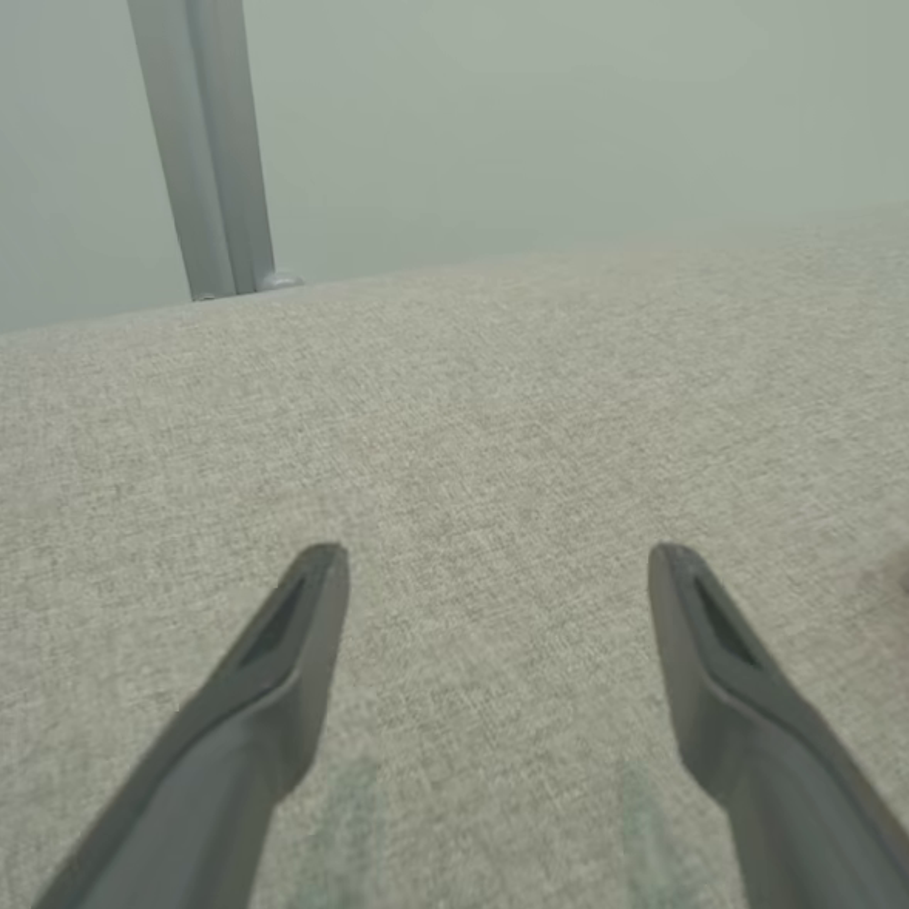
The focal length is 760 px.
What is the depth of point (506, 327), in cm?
25.3
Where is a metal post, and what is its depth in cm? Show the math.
Position in the image: (207, 152)
Endpoints: (158, 150), (256, 132)
Span in pixels = sqrt((256 - 158)^2 + (150 - 132)^2) = 100 px
Physical span: about 6.6 cm
Distance = focal length * physical span / span in pixels = 760 * 6.6 / 100 = 50.2 cm
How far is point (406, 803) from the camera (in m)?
0.120
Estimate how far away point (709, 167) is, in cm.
68.8
